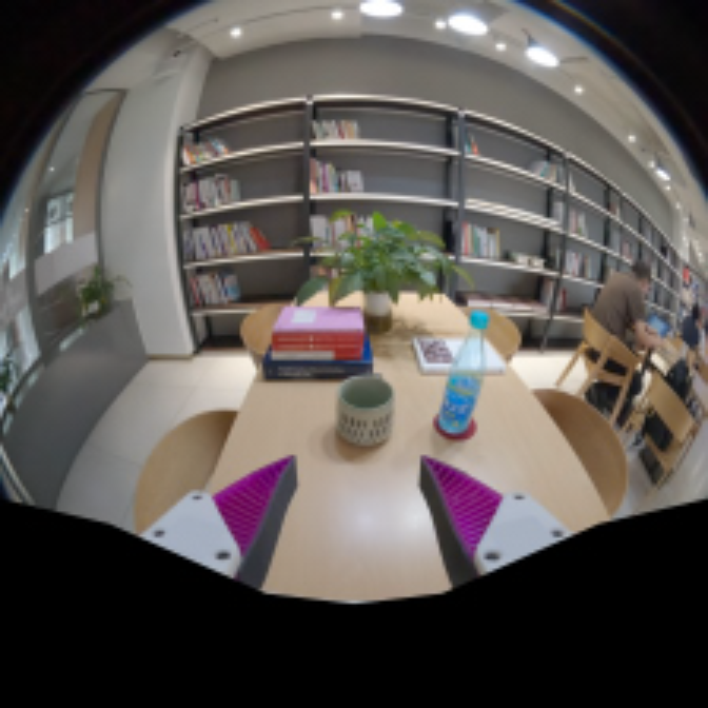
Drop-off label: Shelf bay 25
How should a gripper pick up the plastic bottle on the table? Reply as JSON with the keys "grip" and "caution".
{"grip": "close gently around the sides of the body and lift straight up", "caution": "avoid squeezing hard, as the plastic can dent"}

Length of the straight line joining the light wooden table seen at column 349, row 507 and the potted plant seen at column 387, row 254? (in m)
0.619 m

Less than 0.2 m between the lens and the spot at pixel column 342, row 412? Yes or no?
no

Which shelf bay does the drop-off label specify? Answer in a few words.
Shelf bay 25

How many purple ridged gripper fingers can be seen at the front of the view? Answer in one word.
Two

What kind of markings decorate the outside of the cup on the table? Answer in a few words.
Short dark dashes in rows

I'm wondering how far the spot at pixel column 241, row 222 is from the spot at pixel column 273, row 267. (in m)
0.484 m

